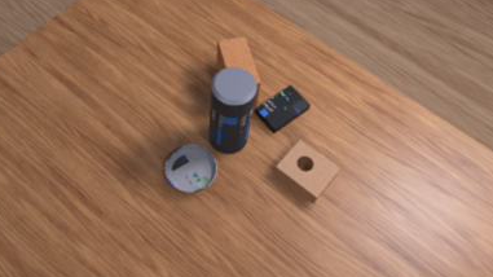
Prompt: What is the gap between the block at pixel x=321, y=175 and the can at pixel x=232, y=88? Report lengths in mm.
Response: About 53 mm.

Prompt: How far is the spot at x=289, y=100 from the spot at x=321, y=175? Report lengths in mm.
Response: About 123 mm.

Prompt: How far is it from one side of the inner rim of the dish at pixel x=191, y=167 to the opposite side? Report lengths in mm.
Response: About 65 mm.

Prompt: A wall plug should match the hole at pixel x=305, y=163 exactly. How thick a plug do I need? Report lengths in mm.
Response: About 22 mm.

